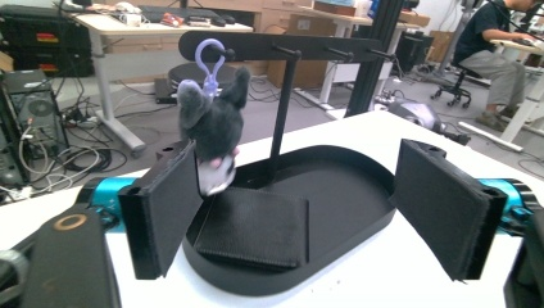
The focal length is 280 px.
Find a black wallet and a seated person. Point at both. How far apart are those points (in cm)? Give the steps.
Black wallet: at (253, 227), depth ~ 30.4 cm
Seated person: at (494, 57), depth ~ 258.6 cm
Difference in the image plane ~ 232.3 cm
Depth difference = 258.6 - 30.4 = 228.2 cm
Total distance = sqrt(difference in the image plane**2 + depth difference**2) = sqrt(232.3**2 + 228.2**2) = 325.6 cm
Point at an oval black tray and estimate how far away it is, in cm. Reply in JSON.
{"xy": [359, 212], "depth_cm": 36.2}
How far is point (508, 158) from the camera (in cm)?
208.4
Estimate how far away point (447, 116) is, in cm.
265.9
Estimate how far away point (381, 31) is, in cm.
124.1
